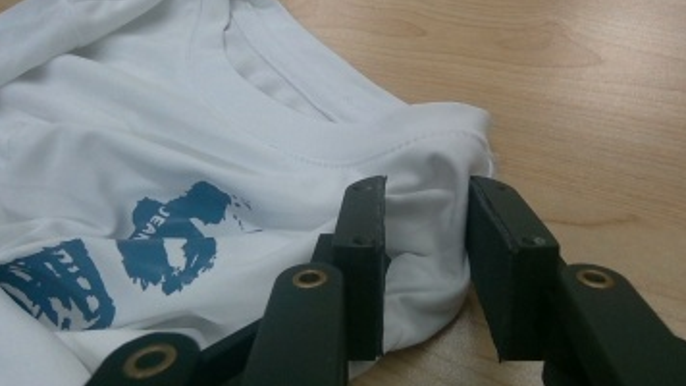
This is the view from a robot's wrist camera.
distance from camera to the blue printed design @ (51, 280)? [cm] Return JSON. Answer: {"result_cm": 9.5}
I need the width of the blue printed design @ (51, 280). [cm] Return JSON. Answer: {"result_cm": 1.8}
